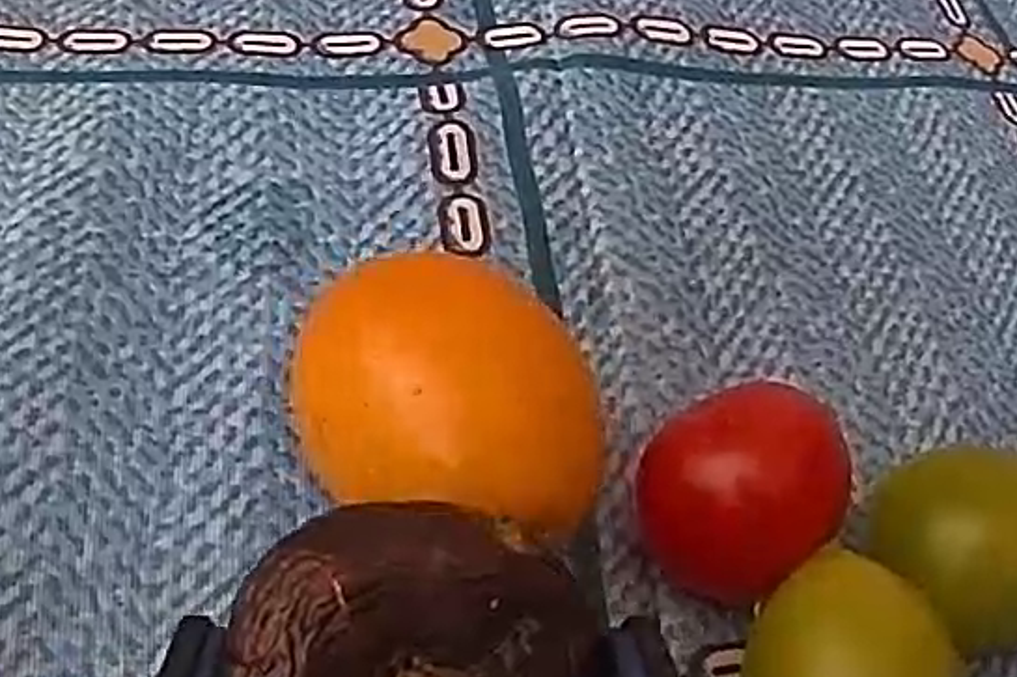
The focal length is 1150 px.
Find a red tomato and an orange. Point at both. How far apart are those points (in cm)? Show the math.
Red tomato: pixel (749, 483), depth ≈ 13.4 cm
Orange: pixel (426, 375), depth ≈ 13.1 cm
Offset in the image plane ≈ 4.1 cm
Depth offset = 13.4 − 13.1 = 0.3 cm
Straight-line distance = √(offset in the image plane² + depth offset²) = √(4.1² + 0.3²) = 4.1 cm
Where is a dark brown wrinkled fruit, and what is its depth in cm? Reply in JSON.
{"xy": [417, 661], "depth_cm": 10.6}
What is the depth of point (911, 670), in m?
0.12
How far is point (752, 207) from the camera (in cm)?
19.7
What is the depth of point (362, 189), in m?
0.19
